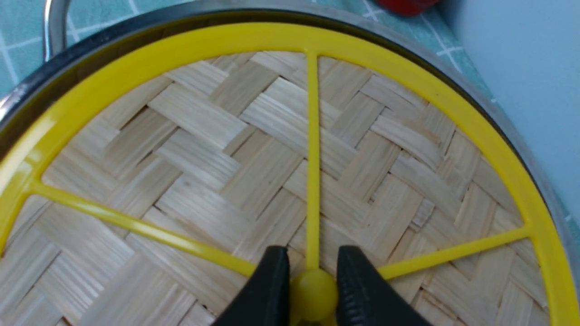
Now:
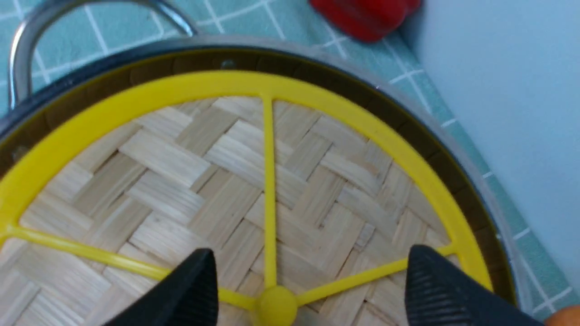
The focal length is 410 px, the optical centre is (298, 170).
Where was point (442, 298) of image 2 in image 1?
on the gripper
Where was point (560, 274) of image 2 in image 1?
out of view
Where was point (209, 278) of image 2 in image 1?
on the gripper
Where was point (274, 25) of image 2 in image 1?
out of view
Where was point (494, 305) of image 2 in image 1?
on the gripper
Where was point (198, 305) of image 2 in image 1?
on the gripper
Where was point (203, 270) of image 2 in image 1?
on the gripper
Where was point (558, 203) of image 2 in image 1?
out of view
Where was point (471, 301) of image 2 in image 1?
on the gripper
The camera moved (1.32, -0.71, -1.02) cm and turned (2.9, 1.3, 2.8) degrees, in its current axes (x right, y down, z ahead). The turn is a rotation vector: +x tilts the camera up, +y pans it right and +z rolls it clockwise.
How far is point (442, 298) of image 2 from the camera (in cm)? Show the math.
Match in image 1: it moves with the camera, so can't triangulate
Depth by eye ~ 9.3 cm
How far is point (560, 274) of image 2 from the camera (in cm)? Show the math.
Match in image 1: out of view, so can't triangulate
Depth by eye ~ 30.0 cm
